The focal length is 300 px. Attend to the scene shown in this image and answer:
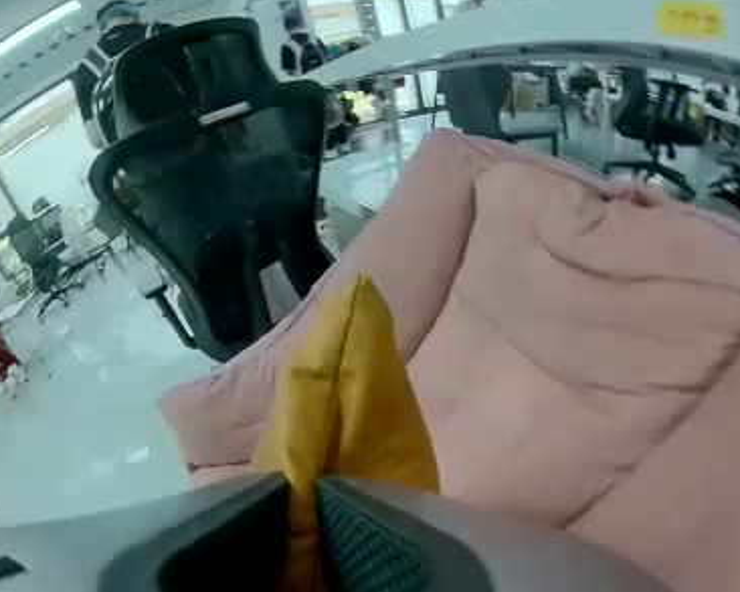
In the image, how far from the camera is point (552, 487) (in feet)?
0.975

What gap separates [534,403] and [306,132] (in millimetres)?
658

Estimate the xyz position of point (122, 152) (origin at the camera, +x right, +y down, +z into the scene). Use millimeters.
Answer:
(-402, -258, 390)

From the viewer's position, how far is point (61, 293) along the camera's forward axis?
100.19 inches

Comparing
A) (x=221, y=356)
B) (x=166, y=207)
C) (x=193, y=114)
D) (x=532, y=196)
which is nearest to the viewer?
(x=532, y=196)

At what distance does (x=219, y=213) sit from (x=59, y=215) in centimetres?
437.4

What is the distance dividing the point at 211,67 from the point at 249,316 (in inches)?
22.39

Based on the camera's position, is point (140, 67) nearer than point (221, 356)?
Yes

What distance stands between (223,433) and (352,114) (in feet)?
15.291

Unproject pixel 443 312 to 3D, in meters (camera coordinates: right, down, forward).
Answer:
(0.120, 0.025, 0.501)

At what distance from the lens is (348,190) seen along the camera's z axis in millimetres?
1024

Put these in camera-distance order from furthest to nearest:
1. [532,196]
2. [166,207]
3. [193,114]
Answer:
[166,207] → [193,114] → [532,196]

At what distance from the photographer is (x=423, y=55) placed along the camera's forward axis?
0.431 meters

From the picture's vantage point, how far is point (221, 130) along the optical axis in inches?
18.98

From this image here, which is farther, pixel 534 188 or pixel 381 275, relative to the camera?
pixel 381 275

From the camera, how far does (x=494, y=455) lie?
0.389 meters

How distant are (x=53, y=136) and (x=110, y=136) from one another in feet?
13.562

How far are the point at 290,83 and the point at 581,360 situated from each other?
66.7 cm

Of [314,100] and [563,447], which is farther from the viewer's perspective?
[314,100]

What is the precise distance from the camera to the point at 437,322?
19.85 inches

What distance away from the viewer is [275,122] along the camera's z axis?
0.558 meters

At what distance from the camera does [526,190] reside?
1.211 ft

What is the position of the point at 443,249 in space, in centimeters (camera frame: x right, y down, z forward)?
(11.4, -7.2, 47.6)
